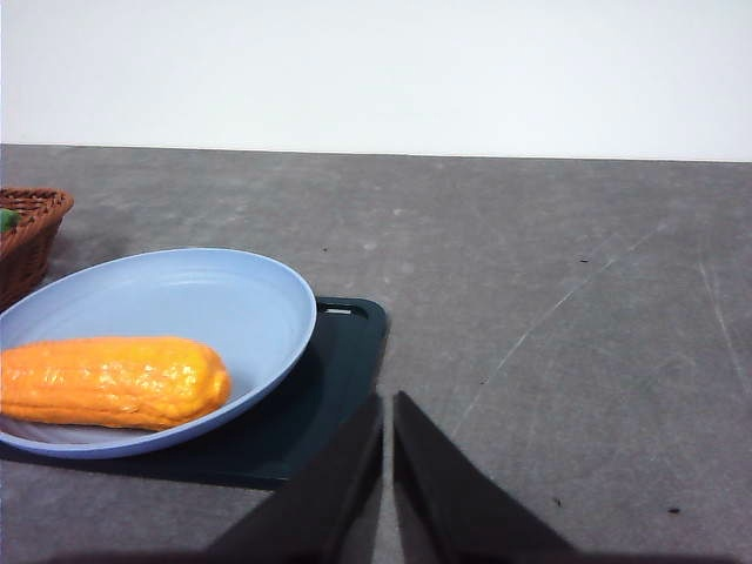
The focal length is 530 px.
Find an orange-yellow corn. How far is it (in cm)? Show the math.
Pixel: (112, 382)
Edges: (115, 337), (115, 428)
Size in pixels = 428 - 337 = 91 px
Physical size ≈ 4.5 cm
Distance from the camera = focal length · physical size / size in pixels = 530 · 4.5 / 91 = 26.2 cm
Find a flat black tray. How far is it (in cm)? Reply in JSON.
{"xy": [328, 375], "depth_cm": 32.6}
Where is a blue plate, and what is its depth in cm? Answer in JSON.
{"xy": [212, 295], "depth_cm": 38.6}
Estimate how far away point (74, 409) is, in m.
0.262
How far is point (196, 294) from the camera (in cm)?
38.8
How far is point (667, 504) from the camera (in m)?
0.249
